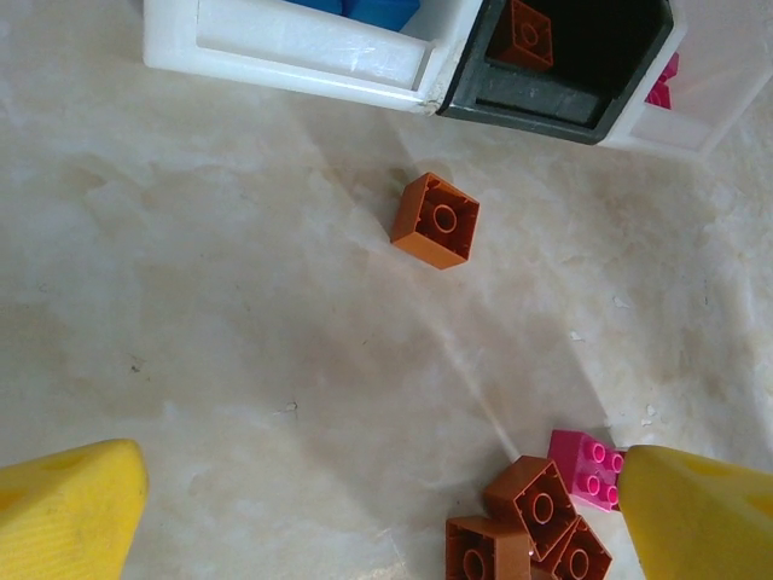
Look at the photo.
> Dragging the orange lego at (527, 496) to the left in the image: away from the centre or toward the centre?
Toward the centre
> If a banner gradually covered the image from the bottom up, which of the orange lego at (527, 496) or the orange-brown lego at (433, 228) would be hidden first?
The orange lego
